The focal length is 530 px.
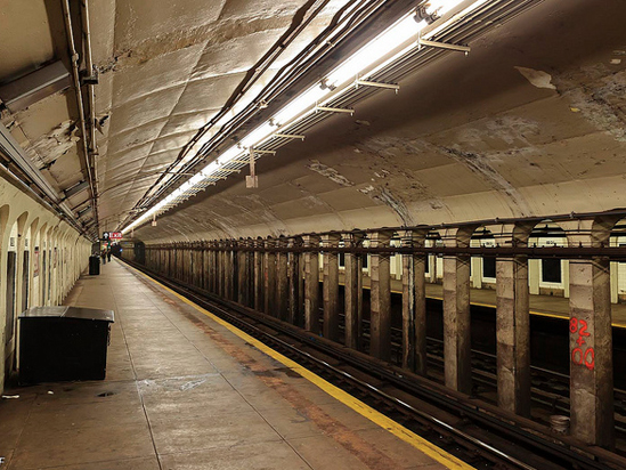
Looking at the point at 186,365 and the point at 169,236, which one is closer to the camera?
the point at 186,365

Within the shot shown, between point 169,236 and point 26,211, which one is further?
point 169,236

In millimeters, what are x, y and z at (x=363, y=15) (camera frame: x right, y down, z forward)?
(399, -1746, 4186)

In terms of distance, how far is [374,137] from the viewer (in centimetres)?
757

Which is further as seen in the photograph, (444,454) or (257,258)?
(257,258)

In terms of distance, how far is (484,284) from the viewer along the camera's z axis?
1957 centimetres

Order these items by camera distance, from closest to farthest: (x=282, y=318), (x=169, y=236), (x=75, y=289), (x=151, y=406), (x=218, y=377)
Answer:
(x=151, y=406) < (x=218, y=377) < (x=282, y=318) < (x=75, y=289) < (x=169, y=236)

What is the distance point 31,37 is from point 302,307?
12.9 m

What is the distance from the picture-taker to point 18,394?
19.6 feet

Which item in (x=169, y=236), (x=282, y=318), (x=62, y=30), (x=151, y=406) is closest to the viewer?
(x=62, y=30)

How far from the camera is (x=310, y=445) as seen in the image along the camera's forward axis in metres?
4.55

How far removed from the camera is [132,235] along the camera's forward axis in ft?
164

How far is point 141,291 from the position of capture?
19.7m

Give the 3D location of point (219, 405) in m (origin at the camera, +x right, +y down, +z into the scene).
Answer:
(-1.00, 1.83, 5.64)

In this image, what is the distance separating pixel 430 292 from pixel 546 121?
40.6ft

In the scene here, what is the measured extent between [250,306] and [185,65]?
1445 centimetres

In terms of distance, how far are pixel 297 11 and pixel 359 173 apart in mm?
4795

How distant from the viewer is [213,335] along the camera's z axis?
986 centimetres

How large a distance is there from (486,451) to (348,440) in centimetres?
161

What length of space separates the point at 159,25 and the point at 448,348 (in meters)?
6.41

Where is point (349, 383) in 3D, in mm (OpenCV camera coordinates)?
(561, 2284, 8076)

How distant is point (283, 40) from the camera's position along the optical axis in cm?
500

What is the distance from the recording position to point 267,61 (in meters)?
5.45
